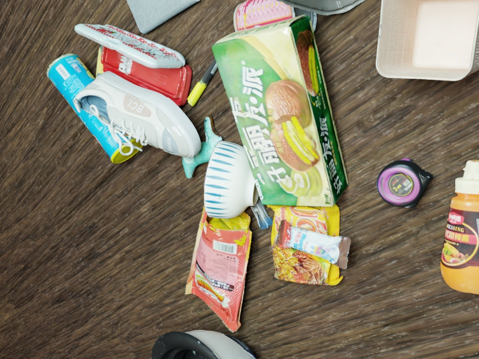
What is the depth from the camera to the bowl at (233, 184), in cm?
68.2
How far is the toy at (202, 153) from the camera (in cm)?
75.6
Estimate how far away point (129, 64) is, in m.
0.716
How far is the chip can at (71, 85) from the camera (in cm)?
84.6
